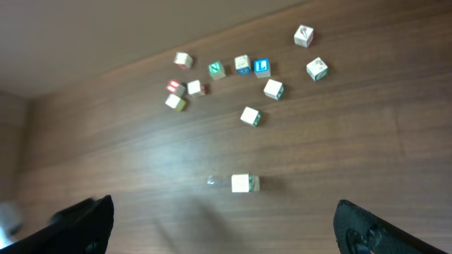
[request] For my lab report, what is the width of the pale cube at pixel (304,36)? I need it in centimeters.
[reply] 3.8 centimetres
